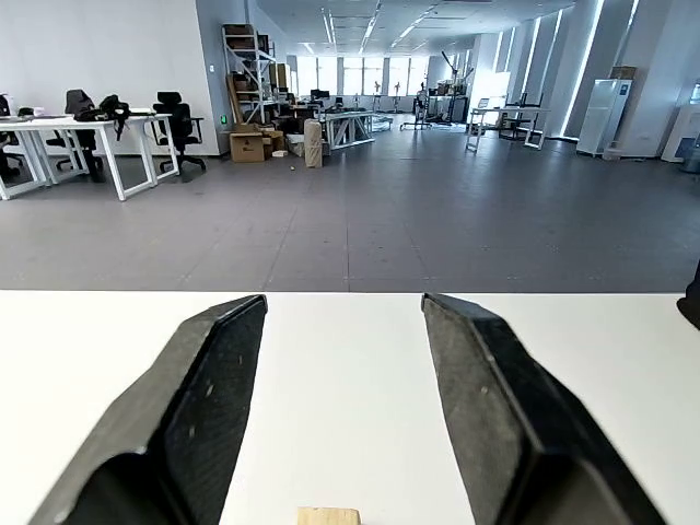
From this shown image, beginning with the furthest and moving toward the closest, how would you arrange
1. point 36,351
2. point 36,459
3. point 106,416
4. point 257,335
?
point 36,351 > point 36,459 > point 257,335 > point 106,416

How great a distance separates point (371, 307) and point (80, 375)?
28.5 cm

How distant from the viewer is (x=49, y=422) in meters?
0.255

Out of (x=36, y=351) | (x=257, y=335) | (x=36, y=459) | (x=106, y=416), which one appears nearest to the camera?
(x=106, y=416)

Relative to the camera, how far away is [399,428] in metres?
0.250

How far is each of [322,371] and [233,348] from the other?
0.761 feet

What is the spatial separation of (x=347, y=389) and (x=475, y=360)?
228 millimetres

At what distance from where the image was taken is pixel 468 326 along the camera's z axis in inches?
2.75

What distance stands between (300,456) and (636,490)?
218mm

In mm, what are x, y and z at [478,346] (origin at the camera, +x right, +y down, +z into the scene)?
(26, 12, 65)

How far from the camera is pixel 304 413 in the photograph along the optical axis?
0.261 meters

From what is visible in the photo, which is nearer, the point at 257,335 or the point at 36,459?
the point at 257,335

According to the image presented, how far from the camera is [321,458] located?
0.755ft

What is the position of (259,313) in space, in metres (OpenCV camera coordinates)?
(-0.025, 0.009, 0.094)

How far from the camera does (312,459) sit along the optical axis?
229 millimetres

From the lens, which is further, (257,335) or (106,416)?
(257,335)

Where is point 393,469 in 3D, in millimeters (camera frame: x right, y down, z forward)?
(31, 125, 223)

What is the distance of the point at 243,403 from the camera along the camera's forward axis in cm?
8.1

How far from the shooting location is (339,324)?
356 millimetres

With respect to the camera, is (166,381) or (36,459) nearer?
(166,381)

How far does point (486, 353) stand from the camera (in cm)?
6.3

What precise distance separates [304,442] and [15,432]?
0.220 m

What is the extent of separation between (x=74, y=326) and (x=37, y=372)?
0.068 metres
